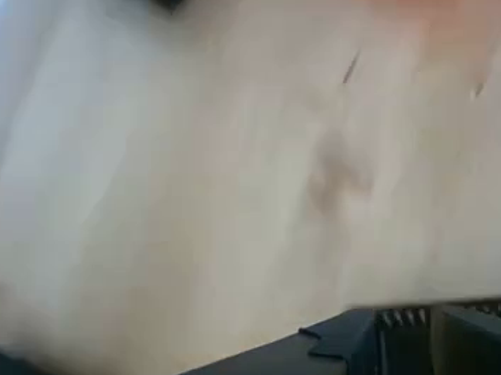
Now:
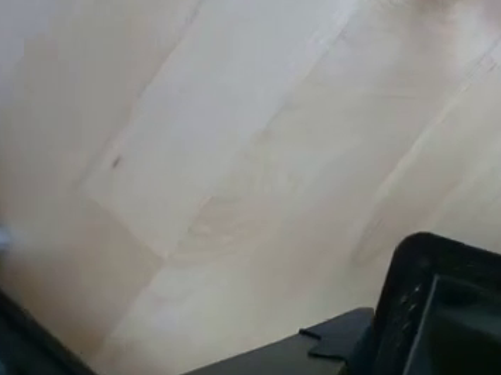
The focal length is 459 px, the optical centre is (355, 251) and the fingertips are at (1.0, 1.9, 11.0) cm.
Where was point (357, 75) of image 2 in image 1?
[301, 242]
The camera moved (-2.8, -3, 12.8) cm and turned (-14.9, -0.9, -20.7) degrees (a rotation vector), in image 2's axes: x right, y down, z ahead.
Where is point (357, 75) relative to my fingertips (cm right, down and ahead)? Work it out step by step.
Same point in image 1: (301, 242)
Lens distortion: small
With the camera's turn undone = (301, 242) rotated by (14.9, 0.9, 20.7) degrees = (335, 104)
Parallax in y = 104 - 75 = 29 px
Pixels from centre = 104 - 251 = -147 px
Depth = (focal length · move down - pixels from centre · move ahead) / parallax = (459 · (-3) - (-147) · 12.8) / 29 = (-1377 - (-1881.6)) / 29 = 504.6 / 29 = 17.4 cm
Right of the camera = (x - centre x) · depth / focal length = (357 - 355) · 17.4 / 459 = 0.1 cm
Down from the camera = (y - centre y) · depth / focal length = (75 - 251) · 17.4 / 459 = -6.7 cm
From the fingertips = (right, down, depth) - fingertips = (0.1, -6.7, 17.4) - (1.0, 1.9, 11.0) = (-0.9, -8.6, 6.4) cm
Would closing now pinch that exact spot? no
